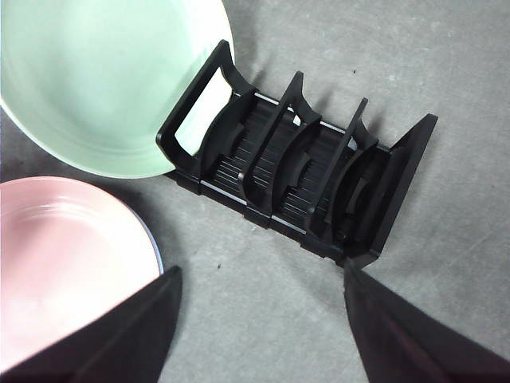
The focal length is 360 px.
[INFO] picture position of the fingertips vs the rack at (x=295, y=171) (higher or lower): Lower.
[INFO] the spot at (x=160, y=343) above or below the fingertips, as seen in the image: Below.
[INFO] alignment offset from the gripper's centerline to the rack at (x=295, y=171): Right by 3 centimetres / down by 3 centimetres.
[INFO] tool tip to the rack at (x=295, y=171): 20 centimetres.
